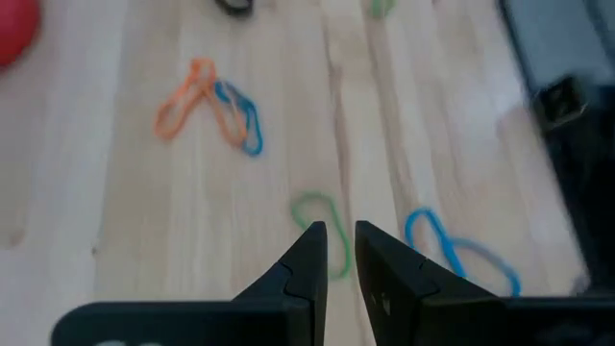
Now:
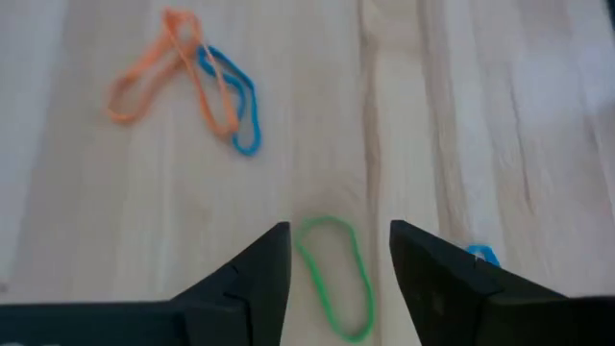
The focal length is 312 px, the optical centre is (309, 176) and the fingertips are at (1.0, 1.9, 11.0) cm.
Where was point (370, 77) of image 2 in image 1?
[337, 96]
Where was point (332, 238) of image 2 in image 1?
[318, 208]
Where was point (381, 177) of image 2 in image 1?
[350, 165]
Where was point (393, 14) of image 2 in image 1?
[350, 52]
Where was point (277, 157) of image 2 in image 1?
[275, 156]
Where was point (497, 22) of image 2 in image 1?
[427, 52]
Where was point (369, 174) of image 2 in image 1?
[341, 164]
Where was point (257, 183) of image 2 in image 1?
[262, 174]
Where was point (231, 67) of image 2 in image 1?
[239, 95]
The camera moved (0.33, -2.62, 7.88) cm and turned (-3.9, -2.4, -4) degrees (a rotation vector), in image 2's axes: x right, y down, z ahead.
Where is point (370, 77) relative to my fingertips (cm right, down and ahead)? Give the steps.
Same point in image 1: (337, 96)
Lens distortion: small
Without the rotation = (337, 96) rotated by (3.9, 2.4, 4) degrees = (357, 75)
Shift in x = 357 − 370 = -13 px
Pixels from centre = 357 − 309 = 48 px
Depth = (focal length × move right − pixels from centre × move ahead) ÷ shift = (312 × 0.33 − 48 × 7.88) ÷ (-13) = (102.96 − 378.24) ÷ (-13) = -275.28 ÷ (-13) = 21.2 cm
Right of the camera = (x − centre x) × depth ÷ focal length = (370 − 309) × 21.2 ÷ 312 = 4.1 cm
Down from the camera = (y − centre y) × depth ÷ focal length = (77 − 176) × 21.2 ÷ 312 = -6.7 cm
Offset = (right, down, depth) − fingertips = (4.1, -6.7, 21.2) − (1.0, 1.9, 11.0) = (3.1, -8.6, 10.2) cm
Between the fingers? no
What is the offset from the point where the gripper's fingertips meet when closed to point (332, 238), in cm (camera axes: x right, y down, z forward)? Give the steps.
Same point in image 1: (318, 208)
Lens distortion: small
Without the rotation = (318, 208) rotated by (3.9, 2.4, 4) degrees = (330, 188)
Shift in y = 188 − 238 = -50 px
Pixels from centre = 188 − 176 = 12 px
Depth = (focal length × move down − pixels from centre × move ahead) ÷ shift = (312 × (-2.62) − 12 × 7.88) ÷ (-50) = (-817.44 − 94.56) ÷ (-50) = -912 ÷ (-50) = 18.2 cm
Right of the camera = (x − centre x) × depth ÷ focal length = (332 − 309) × 18.2 ÷ 312 = 1.3 cm
Down from the camera = (y − centre y) × depth ÷ focal length = (238 − 176) × 18.2 ÷ 312 = 3.6 cm
Offset = (right, down, depth) − fingertips = (1.3, 3.6, 18.2) − (1.0, 1.9, 11.0) = (0.3, 1.7, 7.2) cm
Between the fingers? no
